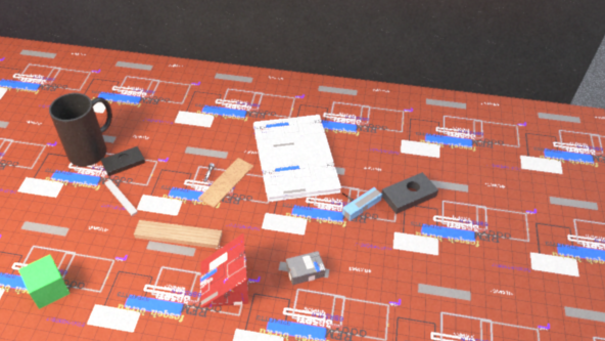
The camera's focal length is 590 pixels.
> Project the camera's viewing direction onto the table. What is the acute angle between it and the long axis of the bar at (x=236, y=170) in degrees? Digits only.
31
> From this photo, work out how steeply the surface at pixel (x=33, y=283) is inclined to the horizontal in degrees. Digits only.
1
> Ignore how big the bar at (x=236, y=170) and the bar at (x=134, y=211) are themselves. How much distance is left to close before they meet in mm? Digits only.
105
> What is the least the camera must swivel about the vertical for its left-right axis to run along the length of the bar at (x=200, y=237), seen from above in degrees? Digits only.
7
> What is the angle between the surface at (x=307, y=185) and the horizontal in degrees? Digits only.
1
